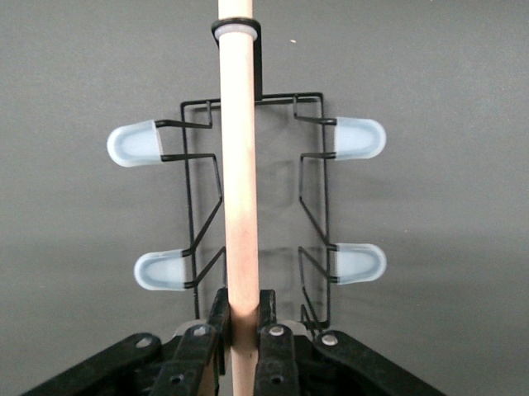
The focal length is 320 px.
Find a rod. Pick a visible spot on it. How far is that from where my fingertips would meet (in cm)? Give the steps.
Where the fingertips would meet: pixel (246, 322), depth ≈ 16.4 cm
Rod: pixel (235, 44), depth ≈ 12.9 cm
Forward = object depth − fingertip depth = 12.9 − 16.4 = -3.5 cm
Right of the fingertips ≈ -0.2 cm
Down from the fingertips ≈ -12.6 cm
Straight-line distance = √(forward² + right² + down²) = √((-3.5)² + (-0.2)² + (-12.6)²) = 13.1 cm
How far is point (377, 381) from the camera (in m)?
0.091
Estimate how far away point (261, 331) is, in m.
0.122
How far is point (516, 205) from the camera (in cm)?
31.4
